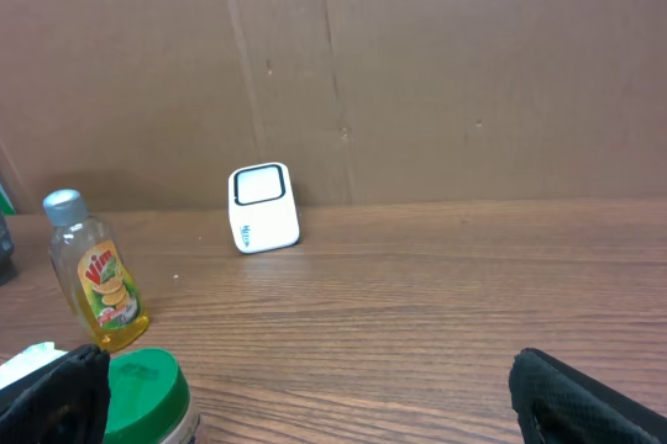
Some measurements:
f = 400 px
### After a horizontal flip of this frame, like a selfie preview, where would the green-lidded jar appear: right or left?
Right

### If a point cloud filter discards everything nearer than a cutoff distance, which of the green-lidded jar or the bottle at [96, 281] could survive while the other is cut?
The bottle

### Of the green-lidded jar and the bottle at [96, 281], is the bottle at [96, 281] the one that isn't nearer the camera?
Yes

